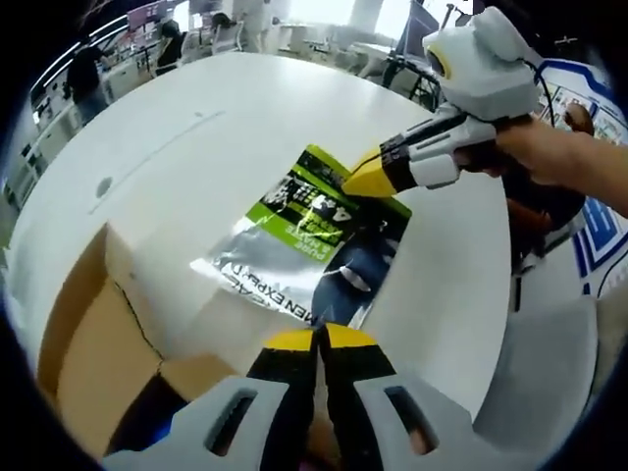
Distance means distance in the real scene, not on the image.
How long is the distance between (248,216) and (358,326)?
0.130 m

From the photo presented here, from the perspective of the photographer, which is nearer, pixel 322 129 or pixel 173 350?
pixel 173 350

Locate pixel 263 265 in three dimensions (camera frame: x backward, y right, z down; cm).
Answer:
(-15.2, -4.4, 2.4)

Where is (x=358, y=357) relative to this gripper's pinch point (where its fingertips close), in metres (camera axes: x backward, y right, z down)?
(0.056, 0.017, -0.003)

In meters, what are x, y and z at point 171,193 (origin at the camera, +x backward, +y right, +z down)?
(-0.195, -0.177, -0.047)

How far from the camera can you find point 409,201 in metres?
0.247

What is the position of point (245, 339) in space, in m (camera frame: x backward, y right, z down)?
(-0.142, -0.060, 0.083)

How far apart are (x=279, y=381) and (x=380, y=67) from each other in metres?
2.326

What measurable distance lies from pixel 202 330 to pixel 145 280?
0.262ft

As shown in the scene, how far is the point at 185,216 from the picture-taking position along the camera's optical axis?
185 mm

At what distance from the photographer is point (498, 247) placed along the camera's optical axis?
0.802ft

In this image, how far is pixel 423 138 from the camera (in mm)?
141

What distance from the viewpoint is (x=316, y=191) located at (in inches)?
7.13

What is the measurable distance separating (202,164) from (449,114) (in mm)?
276

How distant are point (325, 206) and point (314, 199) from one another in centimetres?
1.1

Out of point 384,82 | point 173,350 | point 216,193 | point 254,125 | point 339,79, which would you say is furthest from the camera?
point 384,82

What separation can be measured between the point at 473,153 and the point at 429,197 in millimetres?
164

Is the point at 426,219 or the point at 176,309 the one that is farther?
the point at 426,219

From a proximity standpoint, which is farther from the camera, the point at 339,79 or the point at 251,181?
the point at 339,79

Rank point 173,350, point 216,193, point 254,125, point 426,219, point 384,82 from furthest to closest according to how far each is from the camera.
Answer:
1. point 384,82
2. point 254,125
3. point 426,219
4. point 216,193
5. point 173,350

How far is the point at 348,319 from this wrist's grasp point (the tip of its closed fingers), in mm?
46

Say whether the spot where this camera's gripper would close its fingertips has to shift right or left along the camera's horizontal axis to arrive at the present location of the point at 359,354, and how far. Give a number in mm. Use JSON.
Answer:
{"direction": "right", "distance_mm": 18}

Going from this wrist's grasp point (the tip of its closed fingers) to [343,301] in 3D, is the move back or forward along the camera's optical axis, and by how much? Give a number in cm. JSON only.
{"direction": "forward", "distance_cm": 3.6}

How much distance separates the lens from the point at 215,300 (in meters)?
0.152

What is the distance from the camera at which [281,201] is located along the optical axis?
174mm

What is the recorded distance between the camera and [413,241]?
21.6cm

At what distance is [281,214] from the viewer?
169mm
